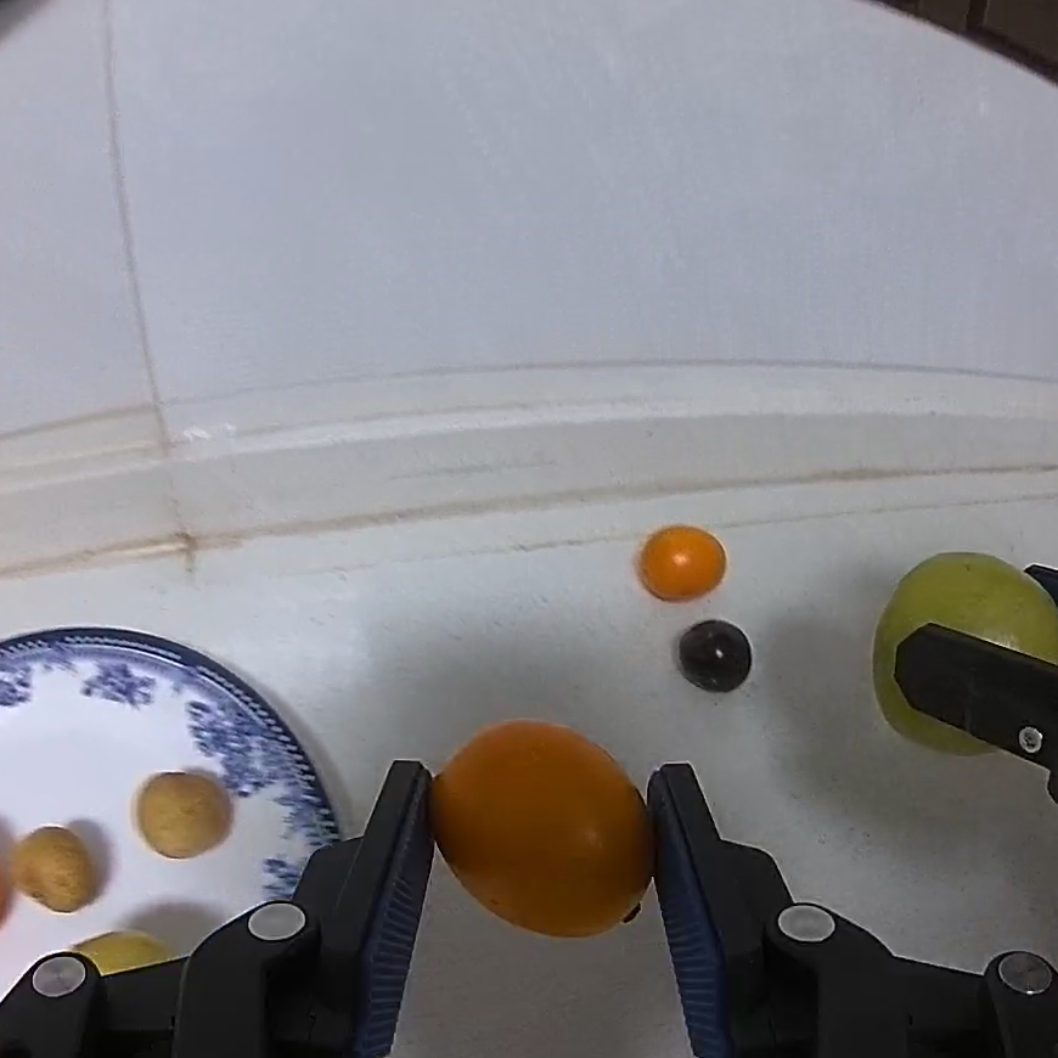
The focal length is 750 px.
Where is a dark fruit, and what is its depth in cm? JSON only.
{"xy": [714, 653], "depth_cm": 25.7}
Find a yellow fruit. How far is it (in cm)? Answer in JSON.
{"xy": [971, 594], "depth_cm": 14.5}
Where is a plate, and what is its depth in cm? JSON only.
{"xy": [38, 731], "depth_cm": 22.0}
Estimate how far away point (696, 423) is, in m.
0.333
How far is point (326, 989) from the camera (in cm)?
7.0
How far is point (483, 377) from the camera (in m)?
0.305
